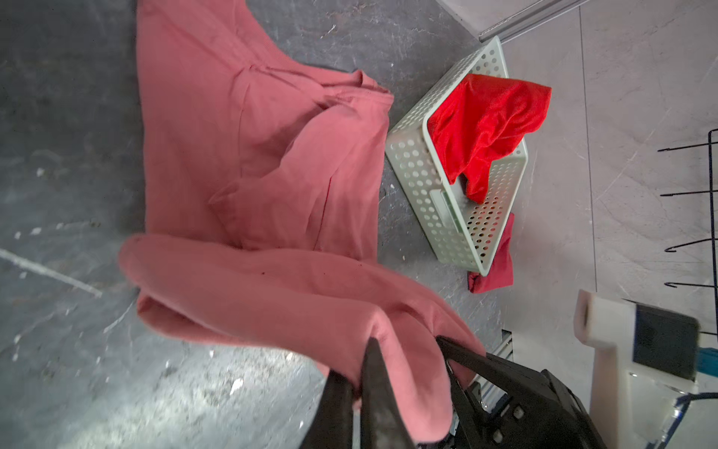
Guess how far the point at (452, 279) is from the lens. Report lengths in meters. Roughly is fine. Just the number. 0.49
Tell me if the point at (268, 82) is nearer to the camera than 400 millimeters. Yes.
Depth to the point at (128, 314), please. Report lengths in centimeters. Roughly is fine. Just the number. 18
